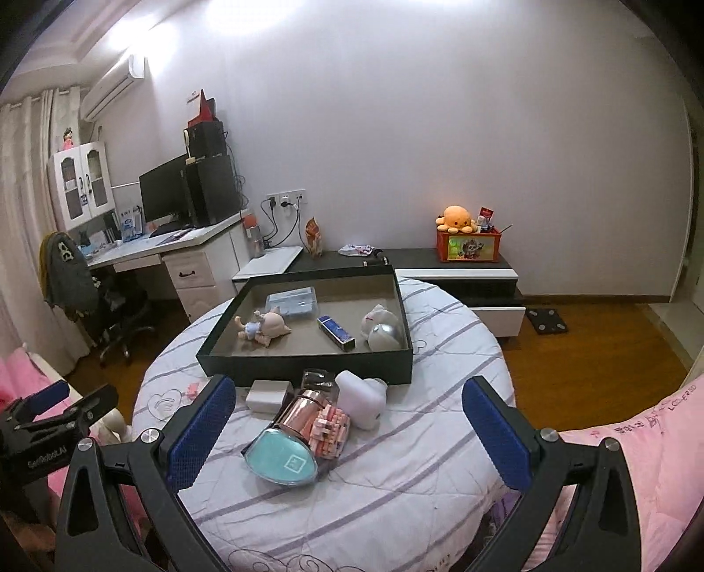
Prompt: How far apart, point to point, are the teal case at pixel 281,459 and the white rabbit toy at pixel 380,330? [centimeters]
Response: About 19.5 cm, straight-line.

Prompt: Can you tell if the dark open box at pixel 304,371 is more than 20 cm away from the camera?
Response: yes

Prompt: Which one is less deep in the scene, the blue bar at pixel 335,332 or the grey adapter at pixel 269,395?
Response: That would be the grey adapter.

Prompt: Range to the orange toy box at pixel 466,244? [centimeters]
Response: 125.3 cm.

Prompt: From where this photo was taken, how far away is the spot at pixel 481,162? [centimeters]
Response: It's about 120.7 cm away.

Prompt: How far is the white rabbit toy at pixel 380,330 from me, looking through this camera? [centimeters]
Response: Close to 34.1 cm.

